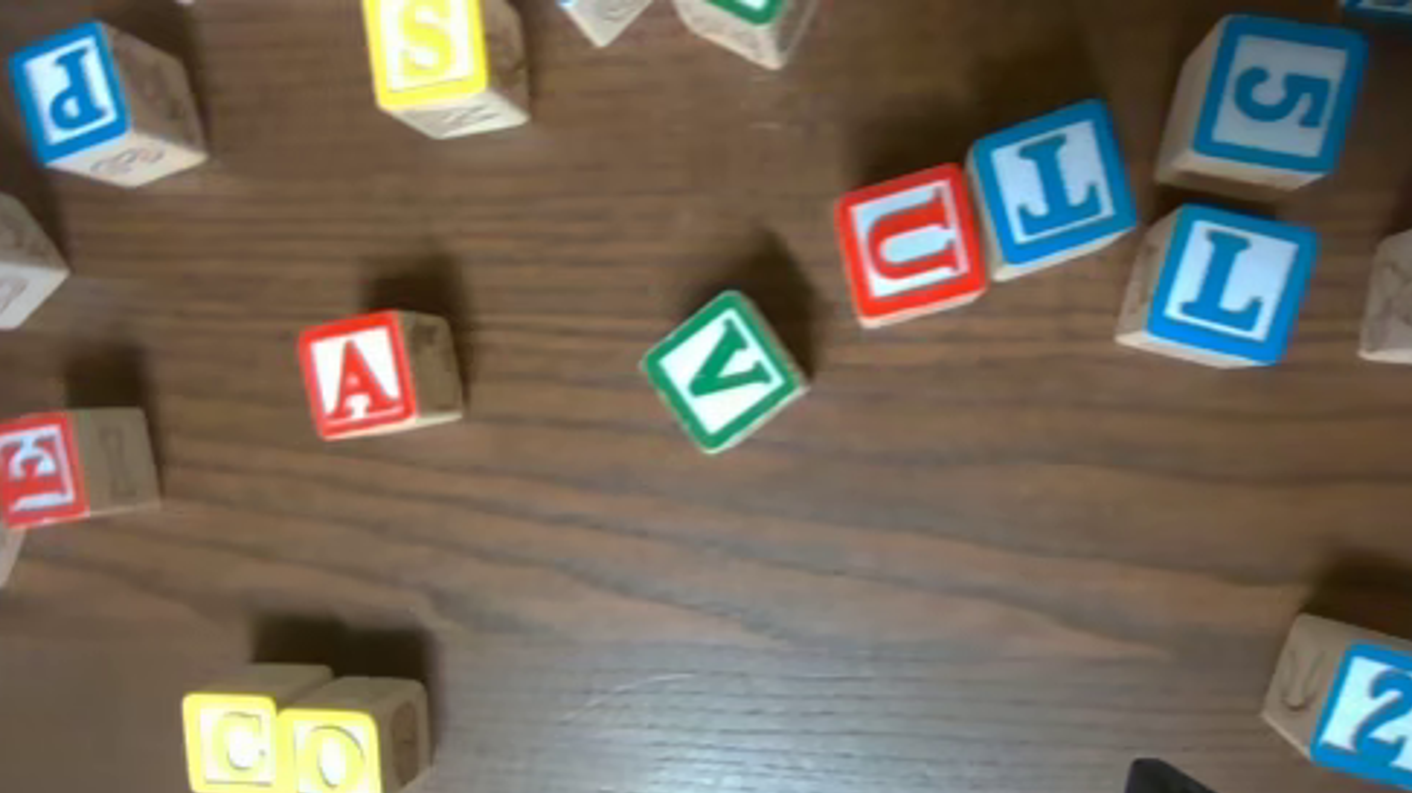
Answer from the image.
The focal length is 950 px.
The z-distance from the camera to the cube at pixel column 106, row 88 is 0.247 m.
Measured across, the red-printed block at pixel column 905, row 219 comes to 0.031 m.
Between the cube at pixel column 106, row 88 and the red-printed block at pixel column 905, row 219, the distance is 0.212 m.
